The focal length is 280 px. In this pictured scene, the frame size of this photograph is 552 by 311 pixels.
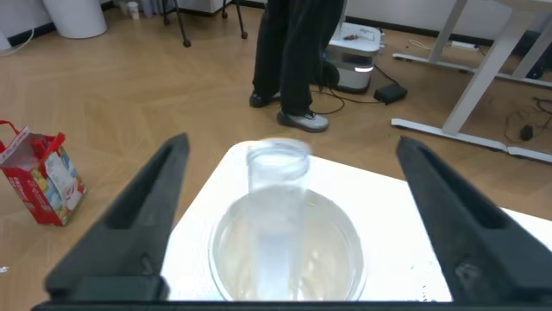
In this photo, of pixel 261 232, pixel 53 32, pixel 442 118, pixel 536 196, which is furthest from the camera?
pixel 53 32

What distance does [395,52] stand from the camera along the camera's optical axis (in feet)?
7.617

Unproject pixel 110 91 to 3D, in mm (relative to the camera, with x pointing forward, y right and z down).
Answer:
(1655, -960, -380)

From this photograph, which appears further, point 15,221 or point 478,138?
point 478,138

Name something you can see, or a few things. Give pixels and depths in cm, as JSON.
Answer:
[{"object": "cup", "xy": [287, 250], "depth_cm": 14.4}]

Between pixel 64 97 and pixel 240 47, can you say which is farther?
pixel 240 47

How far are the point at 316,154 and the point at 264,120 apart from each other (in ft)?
1.176

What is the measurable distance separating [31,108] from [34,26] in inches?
41.84

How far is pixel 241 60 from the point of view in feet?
6.669

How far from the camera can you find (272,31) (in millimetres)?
1290

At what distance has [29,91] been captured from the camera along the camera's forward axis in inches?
63.30

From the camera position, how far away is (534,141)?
5.058 feet

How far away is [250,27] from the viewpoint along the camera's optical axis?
252.1 cm

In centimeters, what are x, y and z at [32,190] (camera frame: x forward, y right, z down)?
(84.4, -73.2, 10.9)

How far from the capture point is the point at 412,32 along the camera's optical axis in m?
2.718

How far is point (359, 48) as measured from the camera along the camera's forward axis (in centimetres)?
159.1

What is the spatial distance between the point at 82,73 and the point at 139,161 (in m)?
0.984

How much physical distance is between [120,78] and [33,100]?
1.544 feet
